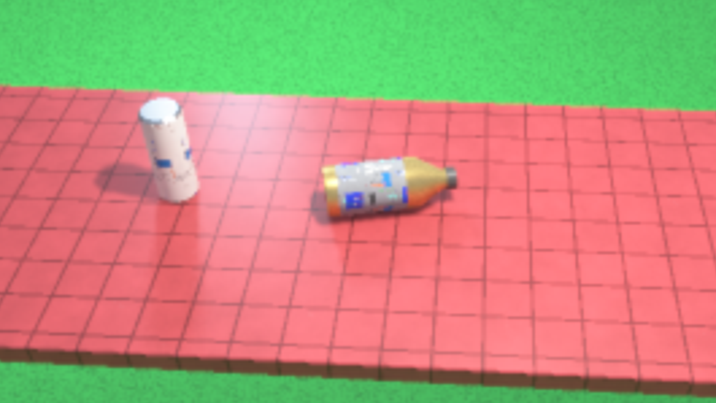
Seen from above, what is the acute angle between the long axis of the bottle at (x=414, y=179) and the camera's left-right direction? 7°.
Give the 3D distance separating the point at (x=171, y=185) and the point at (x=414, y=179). 31.7 centimeters.
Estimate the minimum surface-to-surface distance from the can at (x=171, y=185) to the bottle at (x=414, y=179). 17.0 centimeters.
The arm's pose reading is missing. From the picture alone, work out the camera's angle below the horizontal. 41°.
